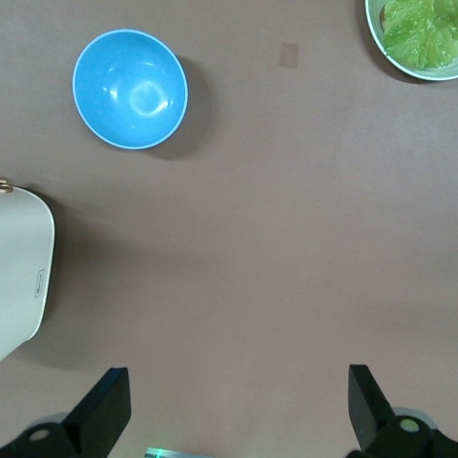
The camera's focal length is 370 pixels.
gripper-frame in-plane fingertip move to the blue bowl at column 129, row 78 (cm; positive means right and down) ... [-16.4, -23.3]
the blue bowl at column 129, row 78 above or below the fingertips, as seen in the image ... above
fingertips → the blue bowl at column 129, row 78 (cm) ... 43.6
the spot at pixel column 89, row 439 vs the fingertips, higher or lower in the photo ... lower
